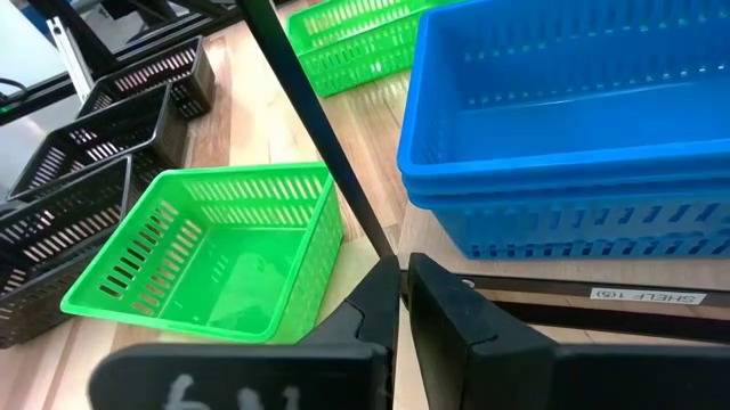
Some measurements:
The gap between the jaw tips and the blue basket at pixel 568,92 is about 174mm.
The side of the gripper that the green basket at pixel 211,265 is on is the left.
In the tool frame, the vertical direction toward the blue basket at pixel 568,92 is up.
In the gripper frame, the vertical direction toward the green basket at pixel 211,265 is down.
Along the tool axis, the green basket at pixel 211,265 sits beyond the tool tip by 162mm.
